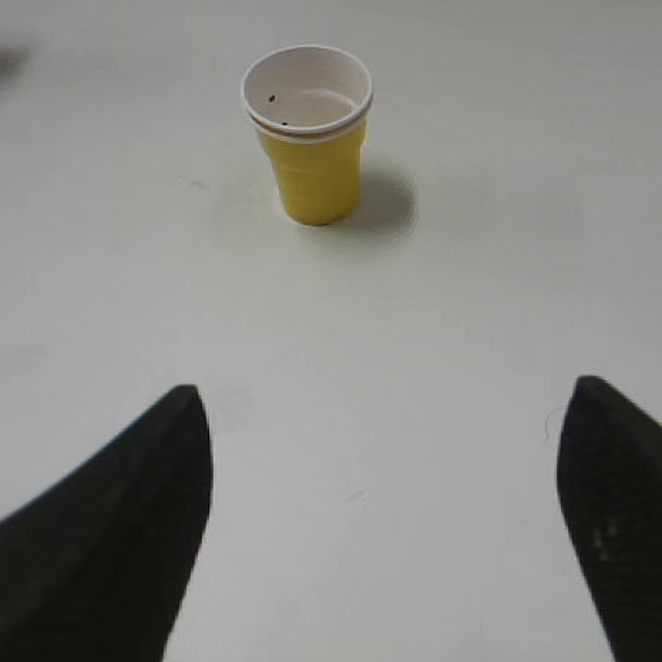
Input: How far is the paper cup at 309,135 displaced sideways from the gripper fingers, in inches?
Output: 1.4 inches left
